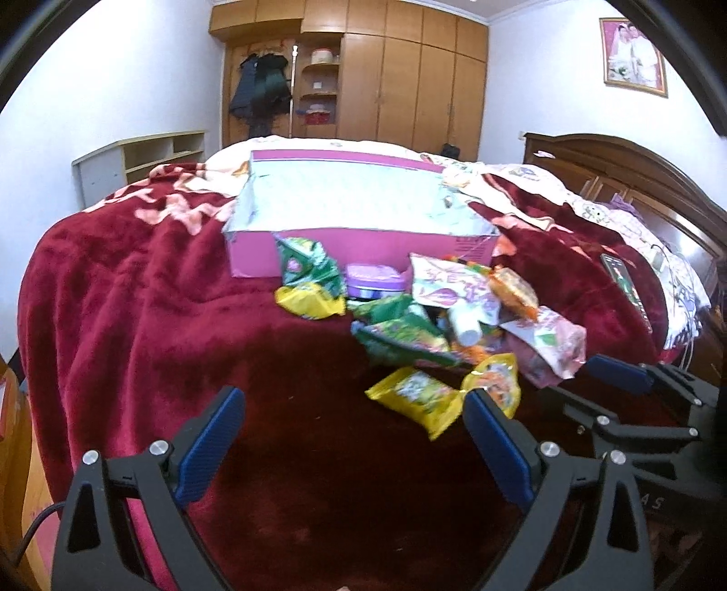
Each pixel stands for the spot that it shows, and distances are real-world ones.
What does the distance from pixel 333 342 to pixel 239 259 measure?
0.121 meters

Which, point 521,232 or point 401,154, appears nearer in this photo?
point 521,232

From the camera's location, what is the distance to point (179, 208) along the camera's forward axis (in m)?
0.344

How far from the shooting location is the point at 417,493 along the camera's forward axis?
0.358 feet

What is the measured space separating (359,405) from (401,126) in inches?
119.39

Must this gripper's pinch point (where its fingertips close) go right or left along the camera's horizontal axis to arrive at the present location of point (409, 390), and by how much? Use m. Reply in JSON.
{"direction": "right", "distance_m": 0.030}

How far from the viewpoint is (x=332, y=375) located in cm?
15.4

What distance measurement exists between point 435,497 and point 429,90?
322.5 cm

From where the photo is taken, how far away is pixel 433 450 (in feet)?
0.407

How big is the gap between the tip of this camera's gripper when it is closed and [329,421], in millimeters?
24

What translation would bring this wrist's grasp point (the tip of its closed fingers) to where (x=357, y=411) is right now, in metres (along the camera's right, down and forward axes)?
(0.003, 0.018, 0.009)

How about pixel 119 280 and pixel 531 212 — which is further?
pixel 531 212

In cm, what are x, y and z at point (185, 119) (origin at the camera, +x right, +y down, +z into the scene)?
(-152.2, -175.7, 175.8)

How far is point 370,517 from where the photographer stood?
0.330 feet

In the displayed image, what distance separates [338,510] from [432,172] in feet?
1.326

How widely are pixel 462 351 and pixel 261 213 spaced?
1.035 feet

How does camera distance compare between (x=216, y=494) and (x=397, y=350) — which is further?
(x=397, y=350)

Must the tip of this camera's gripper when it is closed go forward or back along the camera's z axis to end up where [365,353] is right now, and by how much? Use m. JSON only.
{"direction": "forward", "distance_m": 0.036}

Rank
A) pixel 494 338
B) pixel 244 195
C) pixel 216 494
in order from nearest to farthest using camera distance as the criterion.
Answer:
pixel 216 494 < pixel 494 338 < pixel 244 195

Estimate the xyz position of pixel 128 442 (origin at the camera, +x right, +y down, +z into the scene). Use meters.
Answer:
(-0.135, 0.080, 0.114)

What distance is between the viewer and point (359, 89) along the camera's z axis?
6.999 ft

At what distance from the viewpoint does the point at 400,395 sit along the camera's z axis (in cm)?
13.9

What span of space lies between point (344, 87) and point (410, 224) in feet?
8.932

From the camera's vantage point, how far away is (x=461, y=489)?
10.9 centimetres

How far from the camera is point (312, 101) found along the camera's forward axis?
246.5 centimetres

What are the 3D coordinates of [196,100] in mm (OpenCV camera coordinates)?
(-1525, -2061, 1819)

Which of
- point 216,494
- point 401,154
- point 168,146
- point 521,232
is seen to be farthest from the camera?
point 168,146
